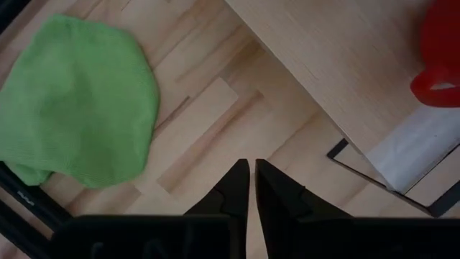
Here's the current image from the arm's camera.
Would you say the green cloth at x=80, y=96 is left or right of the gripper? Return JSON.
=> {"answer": "left"}
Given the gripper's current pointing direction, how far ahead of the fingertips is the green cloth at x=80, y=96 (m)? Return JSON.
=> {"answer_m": 0.21}
